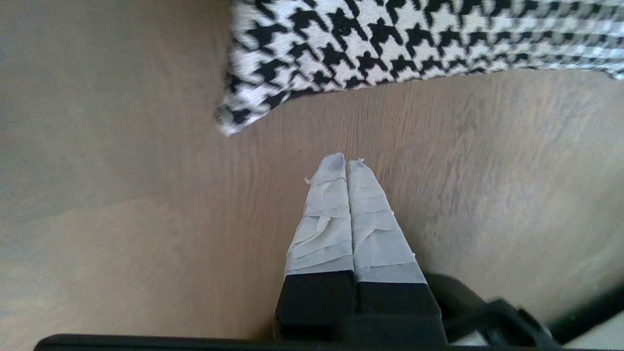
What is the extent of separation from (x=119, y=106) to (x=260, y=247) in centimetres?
23.5

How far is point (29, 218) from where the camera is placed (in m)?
0.28

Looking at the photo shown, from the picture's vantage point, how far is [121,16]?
243 millimetres

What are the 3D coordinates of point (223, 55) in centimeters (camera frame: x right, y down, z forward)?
(-8.1, -11.3, 28.8)

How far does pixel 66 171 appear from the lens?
0.28 meters

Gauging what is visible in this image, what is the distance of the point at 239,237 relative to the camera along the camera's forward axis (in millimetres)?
397

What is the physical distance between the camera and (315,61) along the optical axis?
18.1cm

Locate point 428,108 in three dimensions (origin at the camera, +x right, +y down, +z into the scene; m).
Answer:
(0.161, -0.099, 0.442)

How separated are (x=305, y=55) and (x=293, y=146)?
197 millimetres

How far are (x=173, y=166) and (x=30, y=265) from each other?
0.535 feet

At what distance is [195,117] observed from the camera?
0.30 metres

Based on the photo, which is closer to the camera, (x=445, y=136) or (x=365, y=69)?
(x=365, y=69)

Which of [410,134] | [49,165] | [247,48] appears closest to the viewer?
[247,48]

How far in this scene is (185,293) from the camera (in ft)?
1.31

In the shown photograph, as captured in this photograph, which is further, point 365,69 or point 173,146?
point 173,146

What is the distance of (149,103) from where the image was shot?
0.28 meters

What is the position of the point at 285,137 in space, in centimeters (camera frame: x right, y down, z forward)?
(-3.1, -4.7, 35.9)

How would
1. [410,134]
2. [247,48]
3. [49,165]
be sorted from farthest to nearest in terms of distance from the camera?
1. [410,134]
2. [49,165]
3. [247,48]

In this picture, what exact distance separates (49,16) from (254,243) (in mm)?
297

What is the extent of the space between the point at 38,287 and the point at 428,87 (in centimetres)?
49.9

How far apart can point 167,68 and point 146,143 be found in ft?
0.24

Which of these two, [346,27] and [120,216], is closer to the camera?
[346,27]

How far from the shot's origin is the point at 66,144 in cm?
26.8
